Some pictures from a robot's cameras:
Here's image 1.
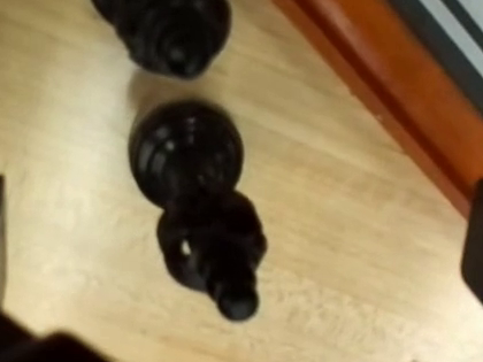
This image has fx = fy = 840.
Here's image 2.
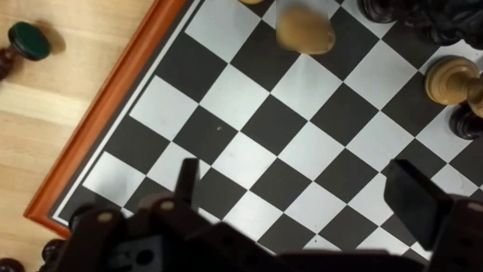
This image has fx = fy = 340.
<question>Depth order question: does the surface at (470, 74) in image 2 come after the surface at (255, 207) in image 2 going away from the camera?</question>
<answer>Nope.</answer>
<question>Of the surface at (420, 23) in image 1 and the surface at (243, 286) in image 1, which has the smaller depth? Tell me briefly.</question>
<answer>Going with the surface at (243, 286) in image 1.</answer>
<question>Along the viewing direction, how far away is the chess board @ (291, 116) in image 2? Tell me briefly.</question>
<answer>The depth is 27 cm.</answer>
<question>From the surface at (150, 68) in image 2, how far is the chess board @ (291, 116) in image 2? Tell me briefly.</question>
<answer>~11 cm</answer>
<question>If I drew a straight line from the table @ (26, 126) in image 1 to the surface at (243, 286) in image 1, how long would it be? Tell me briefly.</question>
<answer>~8 cm</answer>
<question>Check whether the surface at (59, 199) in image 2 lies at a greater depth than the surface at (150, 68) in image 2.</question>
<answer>Yep.</answer>
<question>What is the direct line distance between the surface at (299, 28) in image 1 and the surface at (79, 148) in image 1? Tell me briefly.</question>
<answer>Estimated: 6 cm.</answer>
